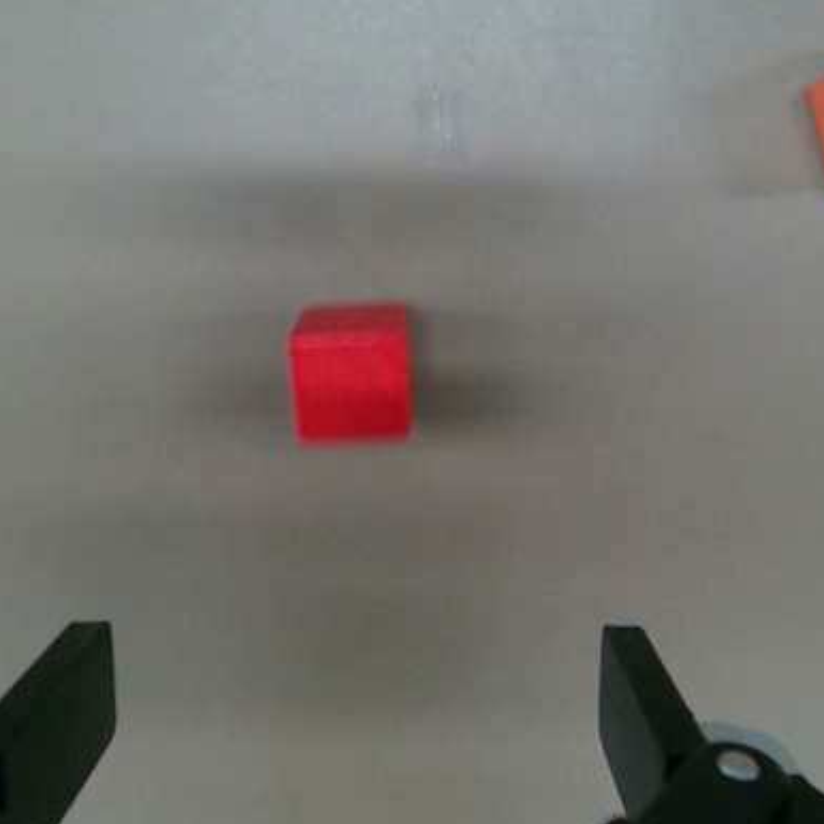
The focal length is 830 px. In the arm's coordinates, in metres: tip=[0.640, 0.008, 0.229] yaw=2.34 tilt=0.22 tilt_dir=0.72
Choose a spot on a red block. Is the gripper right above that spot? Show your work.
Red block: pixel (346, 349)
Spot straight below the gripper: (391, 345)
Offset right in the picture ≈ -0.018 m
Offset up in the picture ≈ -0.001 m
Picture right, in the arm's axes = (cos(yaw), sin(yaw)) = (cos(2.34), sin(2.34)) = (-0.696, 0.718)
Picture up, in the arm's axes = (-sin(yaw), cos(yaw)) = (-0.718, -0.696)
Move = offset right × picture right + offset up × picture up = -0.018 × (-0.696, 0.718) + (-0.001) × (-0.718, -0.696) = (0.013, -0.012) m
New position = tip + move = (0.640, 0.008) + (0.013, -0.012) = (0.653, -0.004) m
Length of the move = √(0.013² + (-0.012)²) = 0.018 m
Lined up (within 0.02 m)? 0.018 < 0.02, so yes
